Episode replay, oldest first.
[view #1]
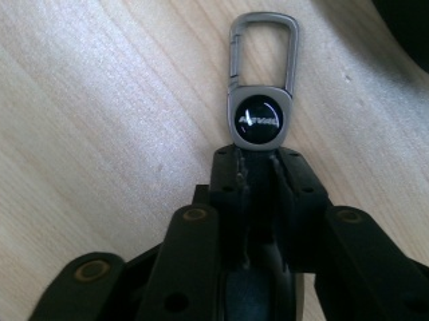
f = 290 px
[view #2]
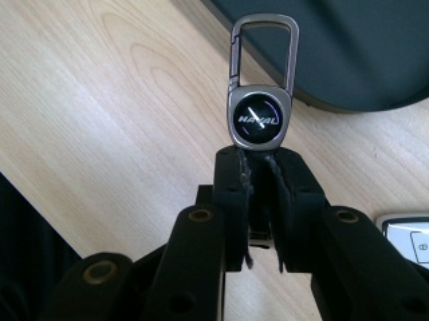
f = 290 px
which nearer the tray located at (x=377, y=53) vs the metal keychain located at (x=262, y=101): The metal keychain.
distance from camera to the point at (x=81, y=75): 21.5 cm.
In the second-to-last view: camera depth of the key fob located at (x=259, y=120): 8.2 cm.
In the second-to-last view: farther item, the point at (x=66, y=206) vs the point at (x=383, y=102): The point at (x=66, y=206).
